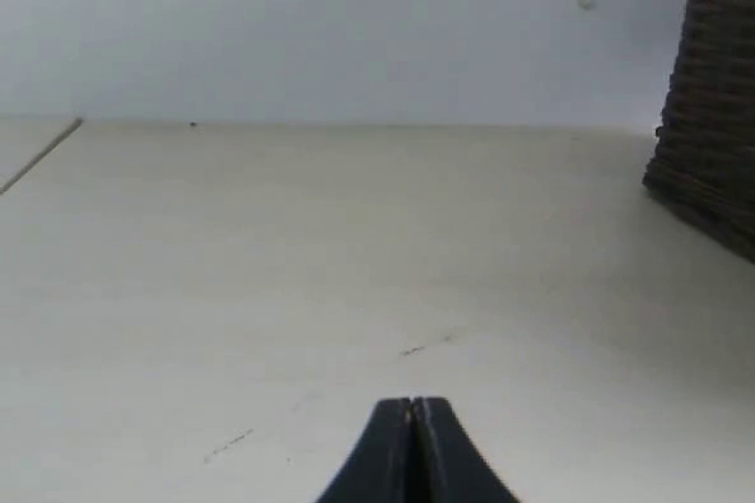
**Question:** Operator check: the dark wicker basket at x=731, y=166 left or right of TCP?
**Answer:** Right.

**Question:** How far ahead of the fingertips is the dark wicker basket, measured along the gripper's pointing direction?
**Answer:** 353 millimeters.

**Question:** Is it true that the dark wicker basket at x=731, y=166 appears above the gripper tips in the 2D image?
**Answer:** Yes.

